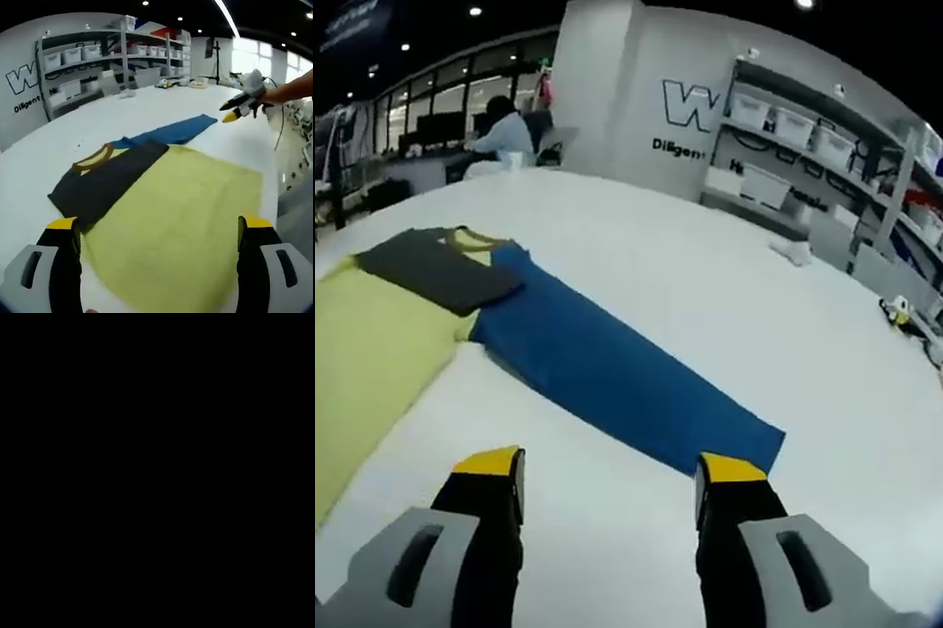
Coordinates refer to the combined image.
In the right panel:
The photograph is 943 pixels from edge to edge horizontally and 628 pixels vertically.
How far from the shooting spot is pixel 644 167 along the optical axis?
7.758 ft

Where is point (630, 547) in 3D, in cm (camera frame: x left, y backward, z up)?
(-0.4, -12.7, -14.4)

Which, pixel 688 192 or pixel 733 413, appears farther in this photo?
pixel 688 192

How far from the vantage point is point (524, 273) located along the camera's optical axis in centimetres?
33.7

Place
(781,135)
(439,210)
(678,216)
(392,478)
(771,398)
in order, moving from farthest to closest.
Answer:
(781,135) → (678,216) → (439,210) → (771,398) → (392,478)

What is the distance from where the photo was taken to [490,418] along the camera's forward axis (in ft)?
0.588

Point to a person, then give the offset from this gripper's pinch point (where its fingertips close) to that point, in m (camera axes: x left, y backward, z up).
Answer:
(505, 131), offset (0.894, -1.482, 1.467)

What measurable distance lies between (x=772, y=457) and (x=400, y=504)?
0.291 m

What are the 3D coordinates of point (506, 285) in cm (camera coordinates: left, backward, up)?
(14.3, -30.3, 3.4)

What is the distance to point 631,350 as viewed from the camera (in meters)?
0.267

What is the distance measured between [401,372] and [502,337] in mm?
106

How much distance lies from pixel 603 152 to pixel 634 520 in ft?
8.619

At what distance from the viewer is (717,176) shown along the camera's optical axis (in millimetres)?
1743

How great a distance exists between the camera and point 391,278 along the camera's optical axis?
0.896ft

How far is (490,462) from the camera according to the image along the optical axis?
3.13 inches

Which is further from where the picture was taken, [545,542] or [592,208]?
[592,208]

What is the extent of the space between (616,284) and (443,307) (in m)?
0.218

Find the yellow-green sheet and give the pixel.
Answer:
(354, 360)

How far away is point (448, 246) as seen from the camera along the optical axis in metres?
0.365
